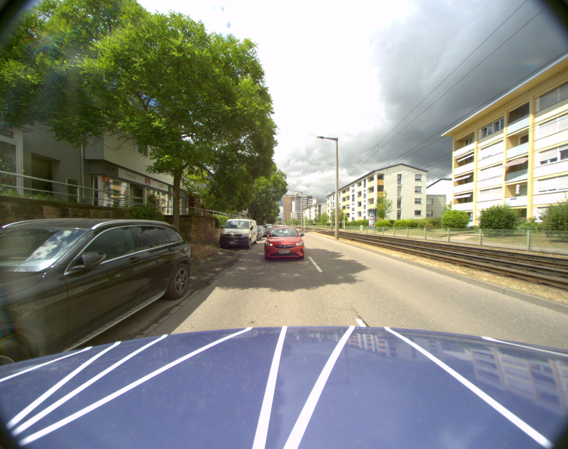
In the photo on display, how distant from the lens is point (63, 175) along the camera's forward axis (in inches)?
329

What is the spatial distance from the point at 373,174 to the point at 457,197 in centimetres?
2031

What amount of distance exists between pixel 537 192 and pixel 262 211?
36.1 m

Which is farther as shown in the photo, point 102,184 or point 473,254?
point 473,254

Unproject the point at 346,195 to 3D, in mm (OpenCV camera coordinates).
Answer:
(20075, -10259, 64940)

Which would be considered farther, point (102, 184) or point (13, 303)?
point (102, 184)

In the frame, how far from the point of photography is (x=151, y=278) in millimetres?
3294

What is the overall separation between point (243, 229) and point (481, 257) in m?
12.8

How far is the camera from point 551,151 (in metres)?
18.2

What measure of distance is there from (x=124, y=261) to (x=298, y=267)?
5631mm

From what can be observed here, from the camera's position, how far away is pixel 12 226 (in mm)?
3571

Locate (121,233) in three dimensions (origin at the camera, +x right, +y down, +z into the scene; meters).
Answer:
(-2.54, 0.11, 3.09)

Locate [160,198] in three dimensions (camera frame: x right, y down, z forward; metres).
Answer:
(-9.20, -2.10, 14.67)

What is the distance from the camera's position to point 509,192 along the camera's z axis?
21.9 meters

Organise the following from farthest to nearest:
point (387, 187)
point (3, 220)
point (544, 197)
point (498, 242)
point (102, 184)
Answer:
point (387, 187) → point (544, 197) → point (498, 242) → point (102, 184) → point (3, 220)

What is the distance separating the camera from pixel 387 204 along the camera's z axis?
3919cm

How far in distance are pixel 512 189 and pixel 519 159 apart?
3.28m

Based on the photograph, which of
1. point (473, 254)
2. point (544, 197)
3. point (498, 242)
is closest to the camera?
point (473, 254)

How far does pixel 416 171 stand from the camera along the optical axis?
45409 mm

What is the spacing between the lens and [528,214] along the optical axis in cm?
1966

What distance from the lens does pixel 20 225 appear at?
12.1ft

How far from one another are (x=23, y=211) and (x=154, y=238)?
2.45m

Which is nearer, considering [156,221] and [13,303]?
[13,303]
